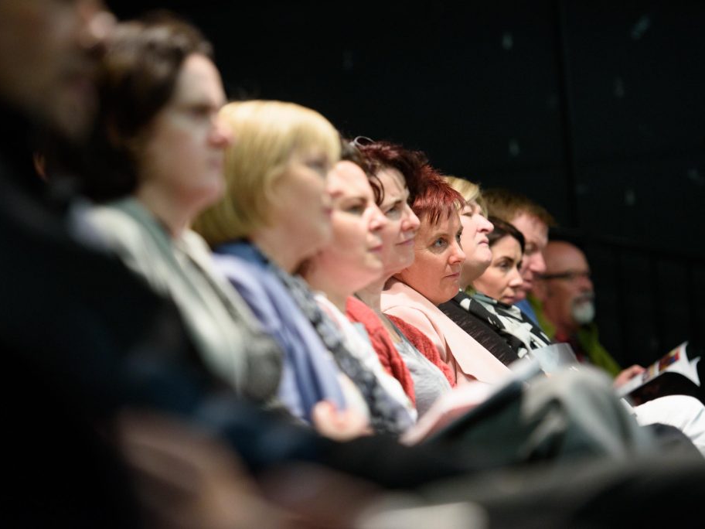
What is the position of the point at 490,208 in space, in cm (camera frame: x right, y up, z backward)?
(47, 19, -734)

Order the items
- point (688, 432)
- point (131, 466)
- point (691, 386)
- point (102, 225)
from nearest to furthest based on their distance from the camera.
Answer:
point (131, 466), point (102, 225), point (688, 432), point (691, 386)

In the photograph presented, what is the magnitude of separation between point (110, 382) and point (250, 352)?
0.84 m

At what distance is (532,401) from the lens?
2666mm

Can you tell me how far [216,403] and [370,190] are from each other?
6.13 ft

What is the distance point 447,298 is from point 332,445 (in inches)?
116

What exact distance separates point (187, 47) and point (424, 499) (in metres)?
0.95

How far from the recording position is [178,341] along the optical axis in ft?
7.61

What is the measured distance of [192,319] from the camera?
263 centimetres

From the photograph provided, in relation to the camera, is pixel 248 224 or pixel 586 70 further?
pixel 586 70

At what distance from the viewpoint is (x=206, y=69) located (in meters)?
3.04

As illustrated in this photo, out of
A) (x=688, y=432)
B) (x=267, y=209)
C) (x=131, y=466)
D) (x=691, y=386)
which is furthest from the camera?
(x=691, y=386)

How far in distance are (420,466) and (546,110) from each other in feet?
23.3

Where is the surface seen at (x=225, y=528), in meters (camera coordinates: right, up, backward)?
(-0.11, -0.22, -1.82)

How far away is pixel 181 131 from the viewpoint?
2946 millimetres

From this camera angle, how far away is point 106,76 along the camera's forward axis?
9.35 ft

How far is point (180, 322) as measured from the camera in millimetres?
2464

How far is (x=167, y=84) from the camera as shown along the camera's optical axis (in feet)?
9.61

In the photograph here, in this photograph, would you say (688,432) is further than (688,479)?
Yes

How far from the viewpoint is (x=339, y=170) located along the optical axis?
3976mm

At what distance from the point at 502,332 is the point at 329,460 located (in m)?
3.40

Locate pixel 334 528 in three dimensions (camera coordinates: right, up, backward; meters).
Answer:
(-0.02, -0.24, -1.96)

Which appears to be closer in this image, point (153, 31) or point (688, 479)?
point (688, 479)
